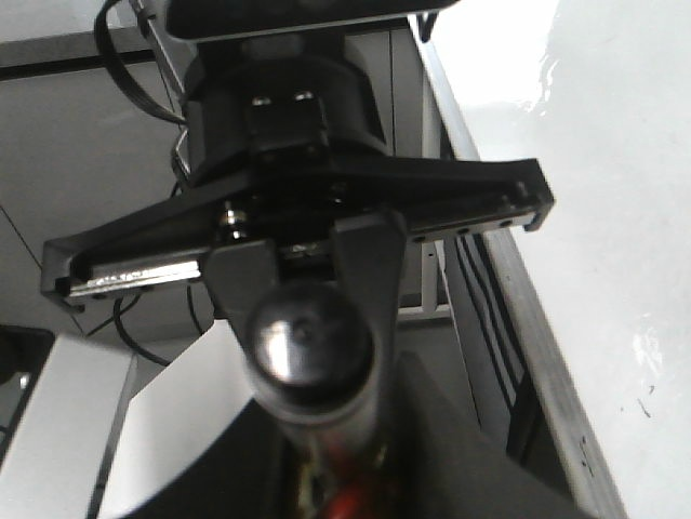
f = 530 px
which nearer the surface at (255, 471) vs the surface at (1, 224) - The surface at (255, 471).
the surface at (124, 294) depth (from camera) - 6.5 in.
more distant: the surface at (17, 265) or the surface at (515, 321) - The surface at (17, 265).
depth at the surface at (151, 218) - 6.0 in.
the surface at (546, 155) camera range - 15.6 in.
